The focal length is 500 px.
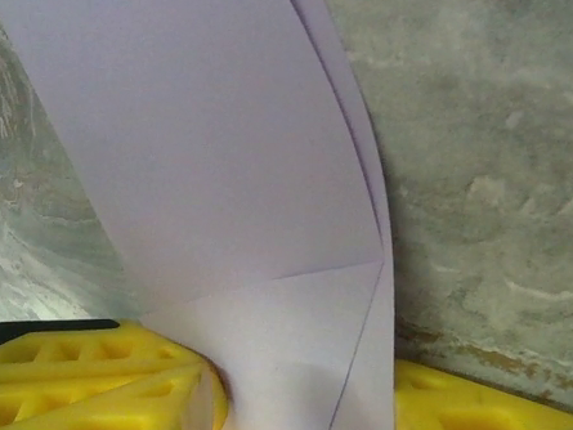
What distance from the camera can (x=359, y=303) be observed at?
3.57 inches

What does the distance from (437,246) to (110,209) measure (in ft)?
0.339

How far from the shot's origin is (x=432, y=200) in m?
0.079

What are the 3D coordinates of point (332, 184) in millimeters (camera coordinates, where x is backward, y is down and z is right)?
(-88, -5, 8)

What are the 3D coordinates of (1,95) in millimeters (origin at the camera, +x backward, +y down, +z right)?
(-185, -44, -106)

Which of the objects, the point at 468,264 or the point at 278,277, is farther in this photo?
the point at 278,277

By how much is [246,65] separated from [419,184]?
0.038 meters

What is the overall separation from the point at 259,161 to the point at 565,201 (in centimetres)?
5.3

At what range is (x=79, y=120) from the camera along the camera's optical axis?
14.3 centimetres

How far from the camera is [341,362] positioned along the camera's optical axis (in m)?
0.095

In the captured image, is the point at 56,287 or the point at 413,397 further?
the point at 56,287

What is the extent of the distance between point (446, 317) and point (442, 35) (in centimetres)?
4.5

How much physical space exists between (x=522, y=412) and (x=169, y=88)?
0.292 feet

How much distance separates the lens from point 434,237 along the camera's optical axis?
3.18 inches

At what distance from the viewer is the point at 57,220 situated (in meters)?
0.186

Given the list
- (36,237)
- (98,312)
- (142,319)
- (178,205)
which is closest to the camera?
(178,205)

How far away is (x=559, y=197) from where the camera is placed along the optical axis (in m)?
0.066

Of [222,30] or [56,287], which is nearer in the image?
[222,30]

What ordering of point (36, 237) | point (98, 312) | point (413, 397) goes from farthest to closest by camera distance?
point (36, 237)
point (98, 312)
point (413, 397)

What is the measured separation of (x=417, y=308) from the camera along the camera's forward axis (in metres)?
0.088

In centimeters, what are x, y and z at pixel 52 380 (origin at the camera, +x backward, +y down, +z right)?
(-12.4, 4.1, -5.8)

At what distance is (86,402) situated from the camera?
0.250 ft

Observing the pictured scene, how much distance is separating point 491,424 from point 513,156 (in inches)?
1.50
